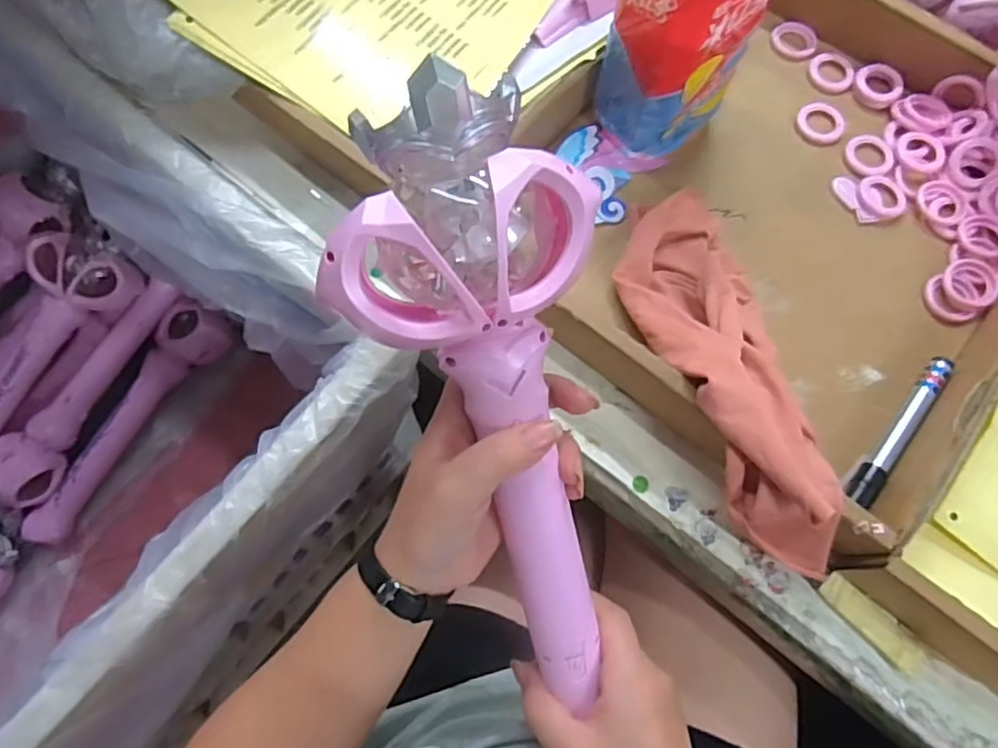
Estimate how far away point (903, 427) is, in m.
0.416
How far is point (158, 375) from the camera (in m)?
0.758
